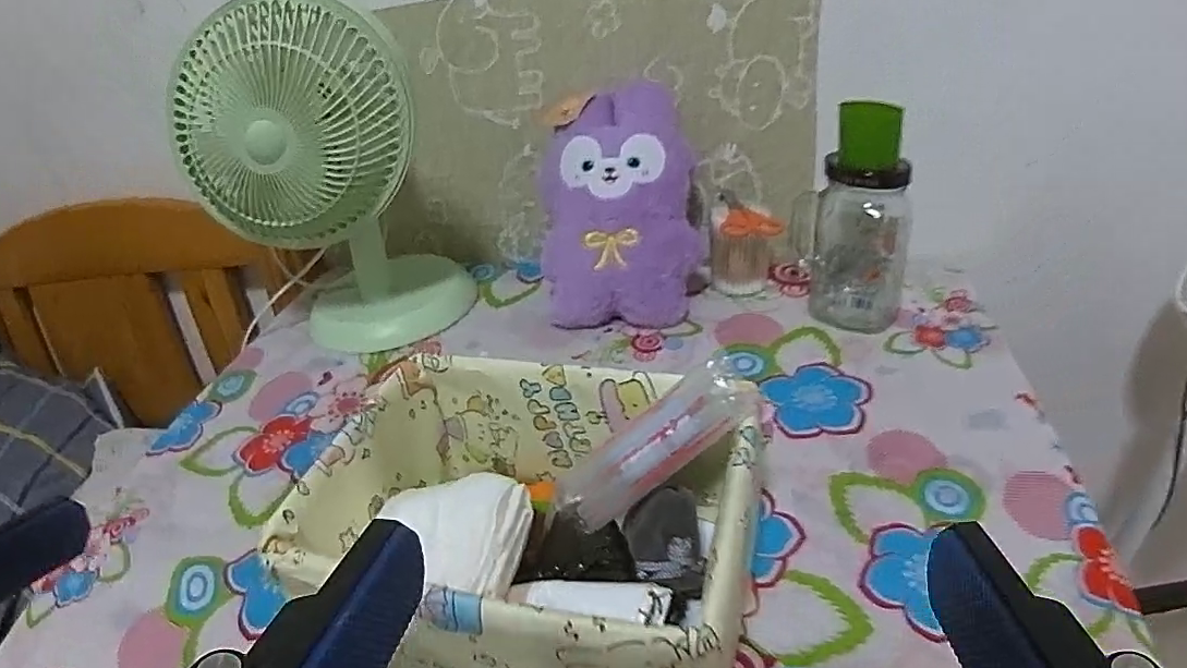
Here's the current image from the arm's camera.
Suppose the purple plush rabbit near (615,219) and the green lid near (870,135) trade spots. Would the purple plush rabbit near (615,219) then be the one farther right in the image? -> Yes
Suppose the image were accidentally flipped horizontally. Would the purple plush rabbit near (615,219) then show up to the left or right of the green lid near (870,135)? -> Right
Which side border of the image, left or right, has less space between it and the green desk fan near (288,143)? -> Left
